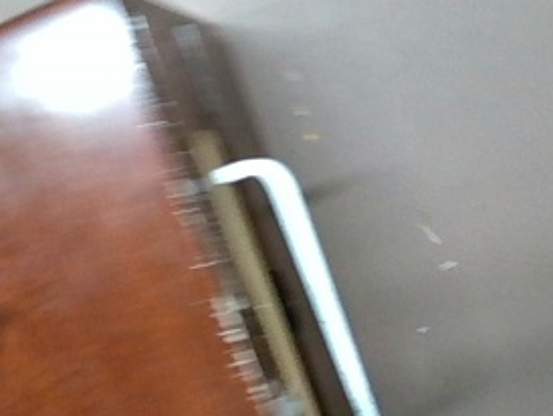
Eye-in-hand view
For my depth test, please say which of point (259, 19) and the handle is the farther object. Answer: point (259, 19)
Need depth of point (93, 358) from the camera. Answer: about 34.1 centimeters
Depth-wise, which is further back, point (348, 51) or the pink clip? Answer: No pink clip in view, so I can't say.
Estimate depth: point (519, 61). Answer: about 50.3 centimeters
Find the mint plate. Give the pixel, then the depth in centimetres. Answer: No mint plate in view, so I can't say.
